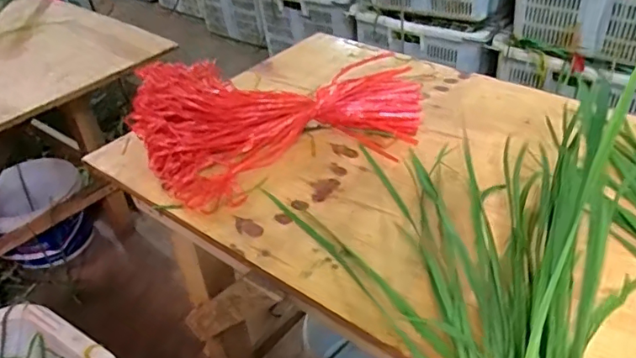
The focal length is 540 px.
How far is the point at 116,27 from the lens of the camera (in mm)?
1042

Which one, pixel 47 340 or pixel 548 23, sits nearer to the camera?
pixel 47 340

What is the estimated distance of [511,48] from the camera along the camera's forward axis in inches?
58.94

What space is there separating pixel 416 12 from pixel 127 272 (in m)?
1.175

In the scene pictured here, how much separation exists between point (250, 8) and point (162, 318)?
1.771m

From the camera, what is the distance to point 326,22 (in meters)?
2.009

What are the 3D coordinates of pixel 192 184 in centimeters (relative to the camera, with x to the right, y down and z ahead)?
(-13.6, 0.6, 58.1)

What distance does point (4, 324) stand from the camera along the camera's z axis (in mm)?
786

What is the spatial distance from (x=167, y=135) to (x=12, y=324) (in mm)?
424

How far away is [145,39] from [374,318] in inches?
28.85

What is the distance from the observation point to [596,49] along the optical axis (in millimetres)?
1368

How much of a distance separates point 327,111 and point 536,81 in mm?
1011

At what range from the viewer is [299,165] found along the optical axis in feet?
2.044

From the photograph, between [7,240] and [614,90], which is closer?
[7,240]

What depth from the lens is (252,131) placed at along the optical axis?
646 millimetres

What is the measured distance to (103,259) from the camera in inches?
55.09

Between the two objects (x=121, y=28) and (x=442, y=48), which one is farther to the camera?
(x=442, y=48)

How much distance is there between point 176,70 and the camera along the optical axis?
710mm

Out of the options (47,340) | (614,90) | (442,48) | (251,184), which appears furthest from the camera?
(442,48)

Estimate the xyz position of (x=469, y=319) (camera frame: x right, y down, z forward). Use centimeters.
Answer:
(10.7, 10.0, 37.9)

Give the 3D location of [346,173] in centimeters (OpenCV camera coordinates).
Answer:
(3.2, -0.6, 60.5)

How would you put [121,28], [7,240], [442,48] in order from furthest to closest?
1. [442,48]
2. [7,240]
3. [121,28]

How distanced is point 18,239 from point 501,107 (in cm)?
109.6
